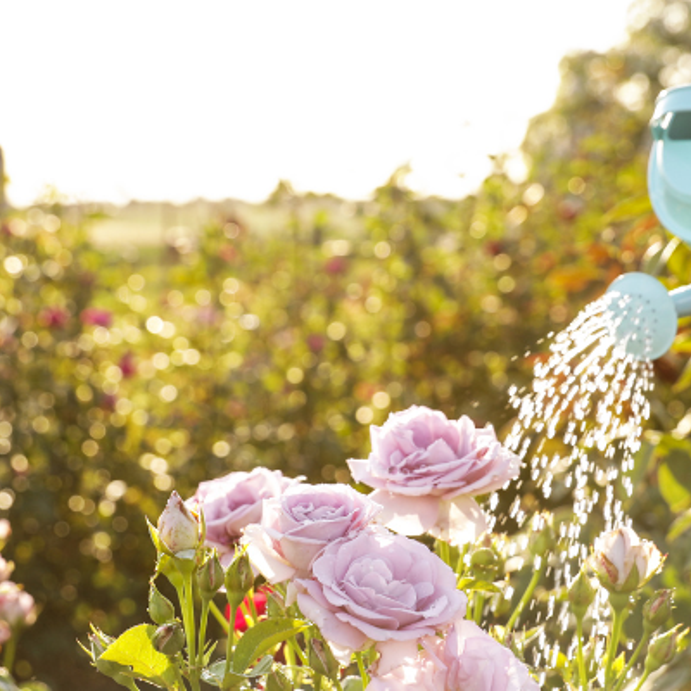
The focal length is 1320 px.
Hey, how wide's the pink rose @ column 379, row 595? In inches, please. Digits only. 3.3
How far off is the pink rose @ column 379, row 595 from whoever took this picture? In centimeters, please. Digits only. 63.7
